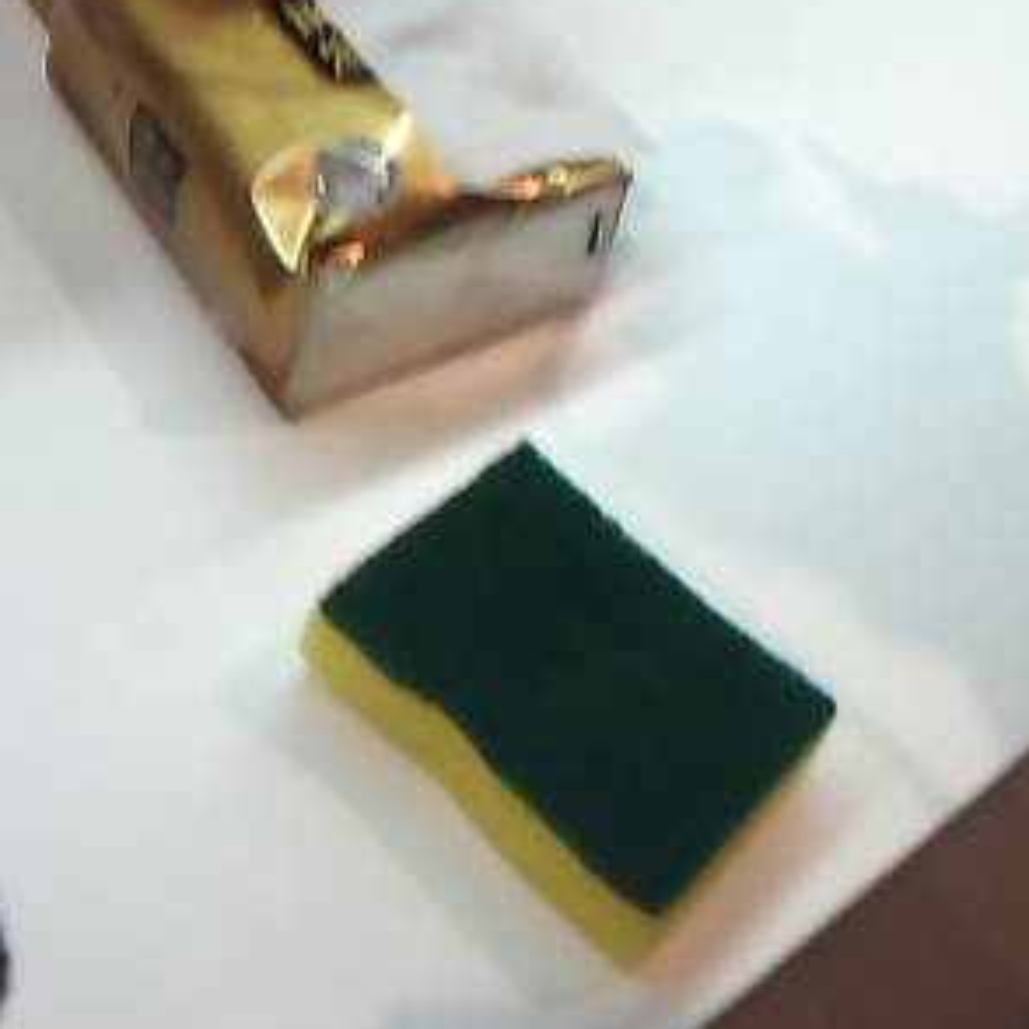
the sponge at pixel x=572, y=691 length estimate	101 mm
